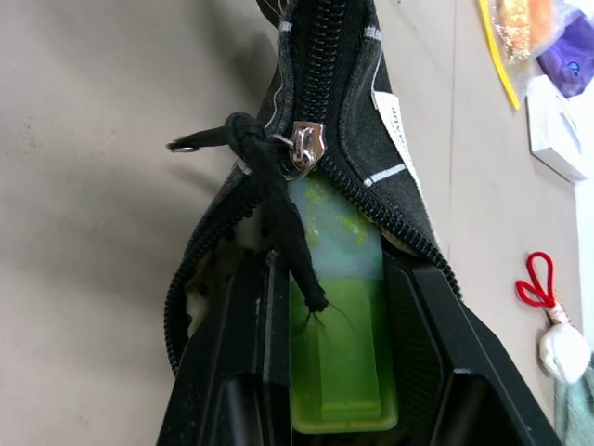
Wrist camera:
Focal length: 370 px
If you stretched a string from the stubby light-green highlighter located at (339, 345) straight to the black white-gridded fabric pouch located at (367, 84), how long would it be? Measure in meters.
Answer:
0.063 metres.
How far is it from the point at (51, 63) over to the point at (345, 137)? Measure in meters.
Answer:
0.117 metres.
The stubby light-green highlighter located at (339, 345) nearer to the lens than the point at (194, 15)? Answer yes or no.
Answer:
Yes.
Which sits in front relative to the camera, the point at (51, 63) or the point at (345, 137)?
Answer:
The point at (345, 137).
